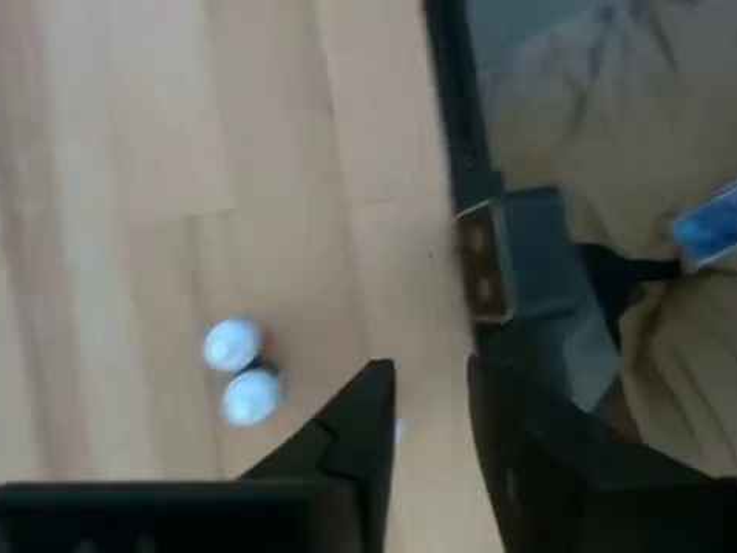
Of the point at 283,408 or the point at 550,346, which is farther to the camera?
the point at 283,408

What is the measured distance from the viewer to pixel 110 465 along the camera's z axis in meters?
0.20

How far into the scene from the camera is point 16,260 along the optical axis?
20.4cm

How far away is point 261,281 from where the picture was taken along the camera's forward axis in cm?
21.0

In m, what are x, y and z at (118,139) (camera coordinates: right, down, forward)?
(-0.103, -0.056, 0.208)

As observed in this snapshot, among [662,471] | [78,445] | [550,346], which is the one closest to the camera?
[662,471]

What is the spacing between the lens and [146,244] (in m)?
0.21

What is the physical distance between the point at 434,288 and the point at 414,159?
0.06m

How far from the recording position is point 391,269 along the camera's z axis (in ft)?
0.70

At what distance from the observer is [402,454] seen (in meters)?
0.21

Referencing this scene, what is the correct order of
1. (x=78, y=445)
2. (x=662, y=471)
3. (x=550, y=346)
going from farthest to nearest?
(x=78, y=445), (x=550, y=346), (x=662, y=471)

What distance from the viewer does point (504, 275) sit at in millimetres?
166

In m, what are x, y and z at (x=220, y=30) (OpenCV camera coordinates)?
(-0.063, -0.104, 0.213)

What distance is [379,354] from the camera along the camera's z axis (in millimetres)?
212

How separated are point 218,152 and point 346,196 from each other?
5.6 cm

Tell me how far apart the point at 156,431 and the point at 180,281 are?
0.06 m

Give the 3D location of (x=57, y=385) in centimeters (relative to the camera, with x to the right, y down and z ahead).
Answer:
(-12.5, 4.4, 20.3)

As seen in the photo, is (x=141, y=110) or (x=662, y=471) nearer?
(x=662, y=471)

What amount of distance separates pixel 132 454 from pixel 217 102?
149 millimetres

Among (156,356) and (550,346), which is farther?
(156,356)

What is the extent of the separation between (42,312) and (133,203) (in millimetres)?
57

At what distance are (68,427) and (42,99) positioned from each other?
0.13 metres

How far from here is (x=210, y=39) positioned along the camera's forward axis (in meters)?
0.21
